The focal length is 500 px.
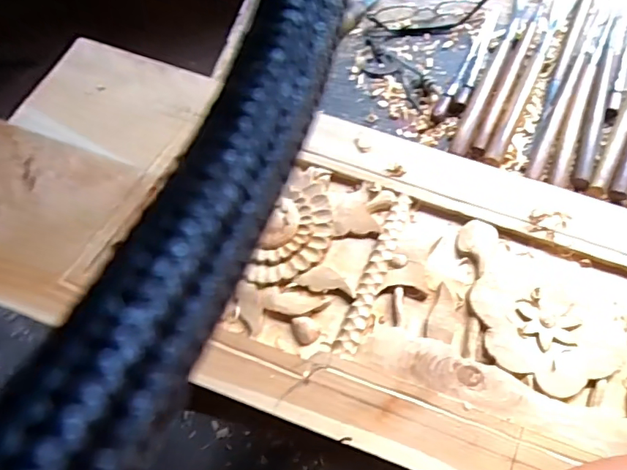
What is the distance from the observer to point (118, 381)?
37.79 inches

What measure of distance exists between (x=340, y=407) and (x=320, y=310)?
7.8 cm

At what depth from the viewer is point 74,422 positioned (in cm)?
94.9

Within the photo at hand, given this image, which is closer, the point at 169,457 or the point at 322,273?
the point at 322,273

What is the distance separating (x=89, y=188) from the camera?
1.517 ft

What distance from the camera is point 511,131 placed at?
1.564 ft

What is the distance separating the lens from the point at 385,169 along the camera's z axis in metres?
0.437

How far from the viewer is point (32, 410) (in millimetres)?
966

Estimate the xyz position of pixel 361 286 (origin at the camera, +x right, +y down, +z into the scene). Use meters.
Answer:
(0.040, 0.042, 0.401)

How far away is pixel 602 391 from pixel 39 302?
438 mm

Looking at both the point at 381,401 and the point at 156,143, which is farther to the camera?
the point at 156,143

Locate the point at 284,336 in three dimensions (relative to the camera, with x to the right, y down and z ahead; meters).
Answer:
(-0.020, 0.081, 0.397)

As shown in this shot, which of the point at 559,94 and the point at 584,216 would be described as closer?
the point at 584,216

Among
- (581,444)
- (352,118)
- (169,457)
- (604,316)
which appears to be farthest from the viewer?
(169,457)

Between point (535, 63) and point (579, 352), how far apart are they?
0.315m

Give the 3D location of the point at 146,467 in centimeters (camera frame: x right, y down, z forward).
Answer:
(-28.5, 40.8, 89.6)

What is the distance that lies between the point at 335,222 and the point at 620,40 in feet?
1.246

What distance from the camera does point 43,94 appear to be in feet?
1.683

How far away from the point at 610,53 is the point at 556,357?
1.145ft

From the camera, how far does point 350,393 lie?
36.8 cm

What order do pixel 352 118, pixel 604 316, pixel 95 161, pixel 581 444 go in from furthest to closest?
pixel 352 118 → pixel 95 161 → pixel 604 316 → pixel 581 444

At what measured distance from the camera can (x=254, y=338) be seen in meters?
0.396

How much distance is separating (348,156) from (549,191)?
174mm
